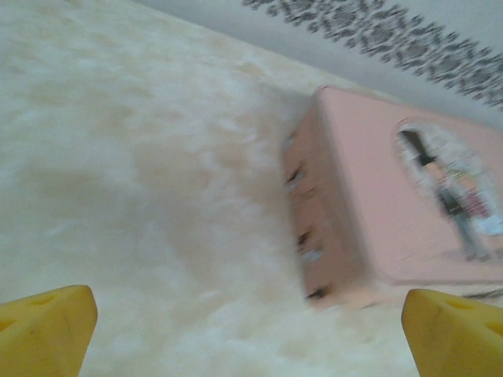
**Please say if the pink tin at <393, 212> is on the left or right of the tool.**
right

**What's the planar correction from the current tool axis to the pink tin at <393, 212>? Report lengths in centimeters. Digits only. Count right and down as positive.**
10.3, 3.8

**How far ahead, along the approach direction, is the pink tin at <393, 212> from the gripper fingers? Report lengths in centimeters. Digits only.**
12.2

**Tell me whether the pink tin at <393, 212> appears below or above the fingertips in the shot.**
above

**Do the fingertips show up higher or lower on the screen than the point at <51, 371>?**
higher

